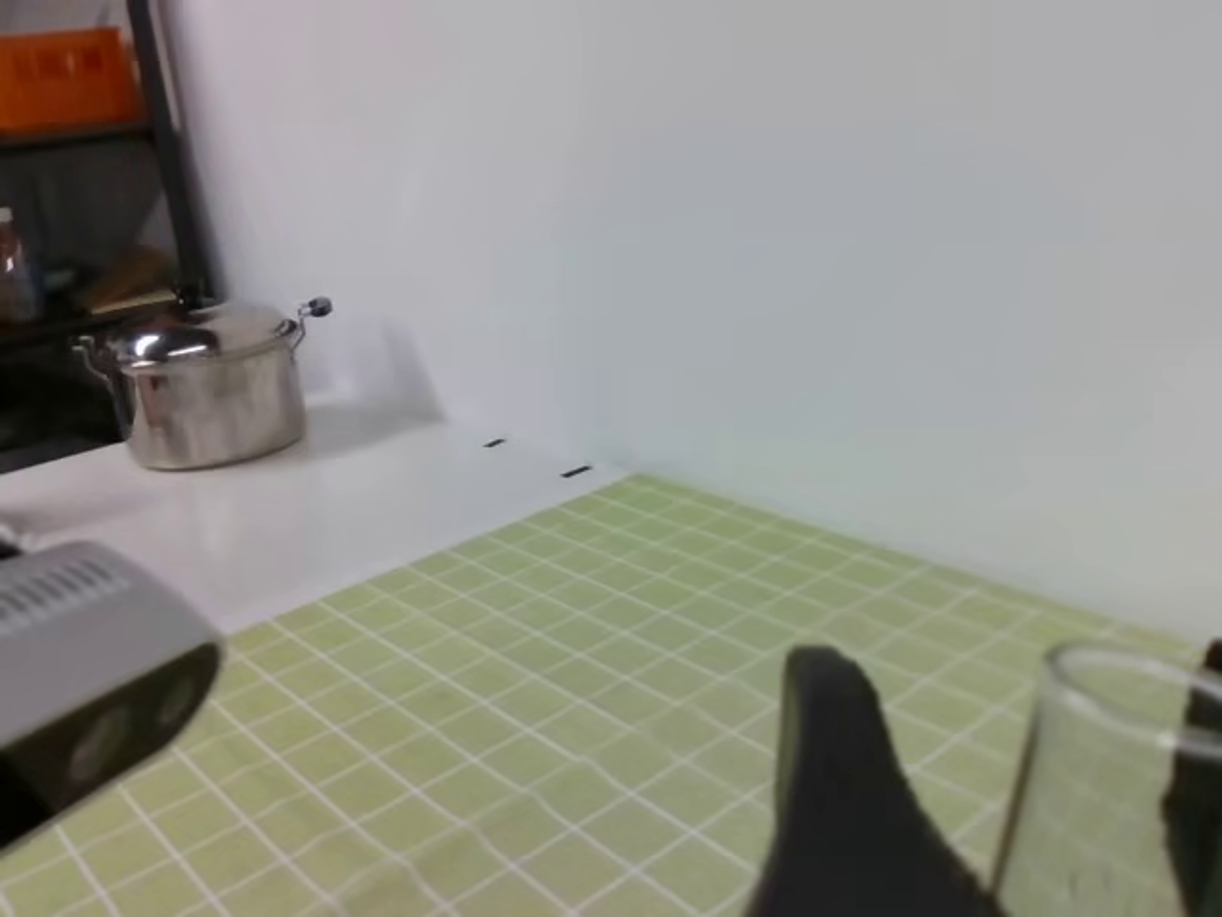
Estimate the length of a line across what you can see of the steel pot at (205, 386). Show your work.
Physical size ≈ 17.1 cm
Edges: (201, 309), (221, 465)
Apparent size = sqrt((221 - 201)^2 + (465 - 309)^2) = 157 px
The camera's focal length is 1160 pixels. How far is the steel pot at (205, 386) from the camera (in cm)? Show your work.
Depth = focal length * physical size / apparent size = 1160 * 17.1 / 157 = 126.3 cm
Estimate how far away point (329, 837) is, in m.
0.601
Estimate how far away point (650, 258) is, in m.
0.991
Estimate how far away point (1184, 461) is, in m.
0.691
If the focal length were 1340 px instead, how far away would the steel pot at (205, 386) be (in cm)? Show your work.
Depth = focal length * physical size / apparent size = 1340 * 17.1 / 157 = 145.9 cm
